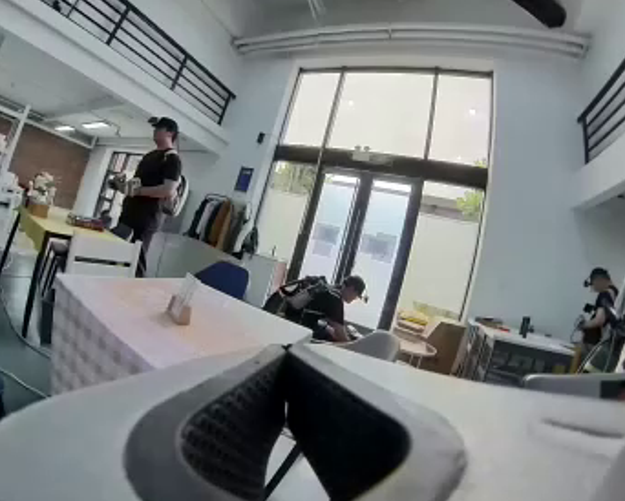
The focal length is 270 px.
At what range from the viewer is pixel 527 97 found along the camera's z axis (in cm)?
320.3

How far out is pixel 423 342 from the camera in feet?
9.602

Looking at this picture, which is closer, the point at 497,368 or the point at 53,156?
the point at 497,368

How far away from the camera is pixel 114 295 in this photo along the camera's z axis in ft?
2.604

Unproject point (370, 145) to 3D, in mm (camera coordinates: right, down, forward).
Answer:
(964, -1698, 4274)

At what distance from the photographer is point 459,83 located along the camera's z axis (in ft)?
12.507

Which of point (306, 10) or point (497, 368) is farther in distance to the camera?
point (306, 10)

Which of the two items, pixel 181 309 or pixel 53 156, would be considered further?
pixel 53 156

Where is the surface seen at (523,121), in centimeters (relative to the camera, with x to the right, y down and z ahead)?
(309.3, -173.7, 322.9)

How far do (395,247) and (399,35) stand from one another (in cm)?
341.3

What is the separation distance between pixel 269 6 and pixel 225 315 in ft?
20.965

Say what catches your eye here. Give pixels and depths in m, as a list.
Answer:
- cloth-covered table (134, 333): 0.615 m

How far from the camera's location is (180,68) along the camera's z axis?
11.931ft

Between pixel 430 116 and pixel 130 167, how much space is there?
6.736 metres

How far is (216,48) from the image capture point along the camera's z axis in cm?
425.4

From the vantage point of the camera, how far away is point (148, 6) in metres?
2.784

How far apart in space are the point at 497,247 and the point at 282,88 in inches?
175.16

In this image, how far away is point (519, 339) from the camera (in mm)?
2026
